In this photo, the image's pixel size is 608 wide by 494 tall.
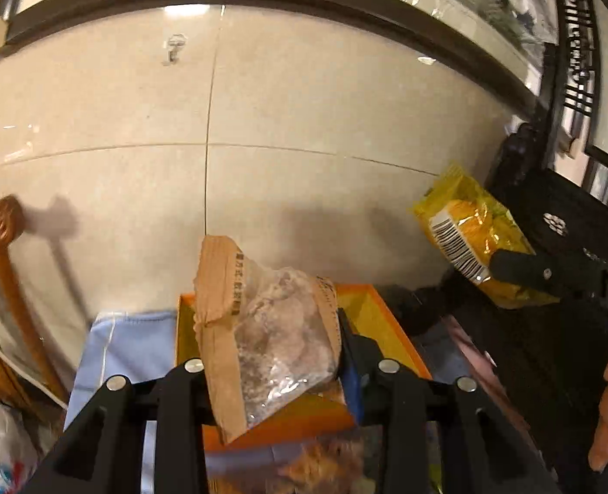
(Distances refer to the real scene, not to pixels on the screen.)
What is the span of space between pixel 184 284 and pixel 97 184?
225 mm

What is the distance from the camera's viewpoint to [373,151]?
14.93 inches

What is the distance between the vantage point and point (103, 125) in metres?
0.255

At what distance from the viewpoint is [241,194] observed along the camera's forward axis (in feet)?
1.207

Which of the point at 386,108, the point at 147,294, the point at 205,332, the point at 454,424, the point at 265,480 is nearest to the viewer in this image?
the point at 454,424

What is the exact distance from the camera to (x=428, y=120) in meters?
0.369

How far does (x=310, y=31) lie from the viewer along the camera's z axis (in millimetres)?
264

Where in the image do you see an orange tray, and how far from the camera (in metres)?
(386, 316), 0.423 metres

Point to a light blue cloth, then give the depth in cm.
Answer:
(134,346), 36.7 cm

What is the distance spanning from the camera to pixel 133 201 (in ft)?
1.066

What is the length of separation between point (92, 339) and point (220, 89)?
46.6cm

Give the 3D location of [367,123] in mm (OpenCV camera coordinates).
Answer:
(93, -179, 352)

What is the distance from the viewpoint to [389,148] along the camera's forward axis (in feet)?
1.253

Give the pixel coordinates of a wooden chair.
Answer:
(9,276)

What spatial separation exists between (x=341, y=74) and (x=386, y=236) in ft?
0.952

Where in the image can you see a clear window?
(269, 337)

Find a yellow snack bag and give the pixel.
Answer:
[467,230]

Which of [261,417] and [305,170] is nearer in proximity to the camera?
[261,417]

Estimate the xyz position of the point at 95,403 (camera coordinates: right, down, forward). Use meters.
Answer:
(-0.062, 0.047, 0.050)

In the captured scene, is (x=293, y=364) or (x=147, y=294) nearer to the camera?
(x=293, y=364)

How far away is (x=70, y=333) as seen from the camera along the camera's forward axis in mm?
407

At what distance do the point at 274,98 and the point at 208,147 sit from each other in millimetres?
107

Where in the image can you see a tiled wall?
(295,116)
